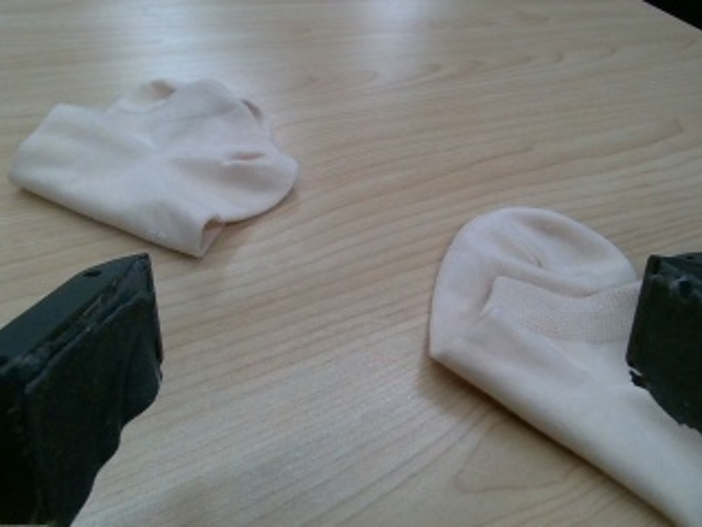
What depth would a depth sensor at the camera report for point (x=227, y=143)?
20.3 cm.
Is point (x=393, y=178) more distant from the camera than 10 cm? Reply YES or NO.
YES.
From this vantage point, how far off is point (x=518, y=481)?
13.9 cm.
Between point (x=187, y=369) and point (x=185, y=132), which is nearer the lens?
Point (x=187, y=369).
